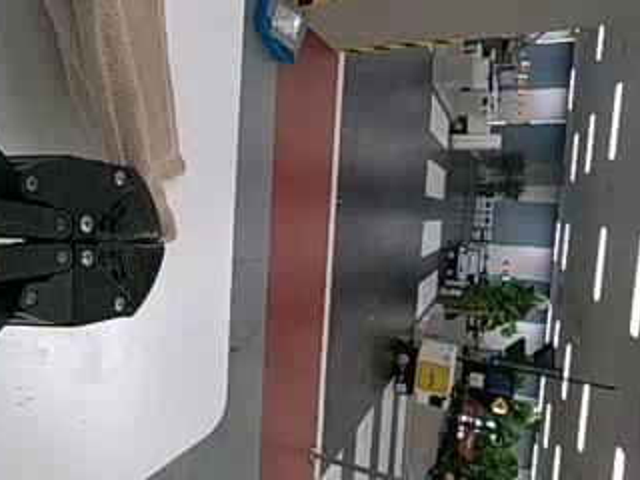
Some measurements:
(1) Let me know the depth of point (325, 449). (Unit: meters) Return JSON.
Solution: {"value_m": 3.39}
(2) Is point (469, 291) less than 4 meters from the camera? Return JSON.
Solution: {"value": false}
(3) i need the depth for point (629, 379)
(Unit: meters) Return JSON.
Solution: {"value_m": 5.42}
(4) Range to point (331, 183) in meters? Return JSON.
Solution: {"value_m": 3.07}
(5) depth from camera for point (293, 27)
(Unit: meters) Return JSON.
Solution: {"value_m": 2.05}
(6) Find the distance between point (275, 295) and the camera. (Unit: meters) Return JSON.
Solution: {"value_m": 2.44}
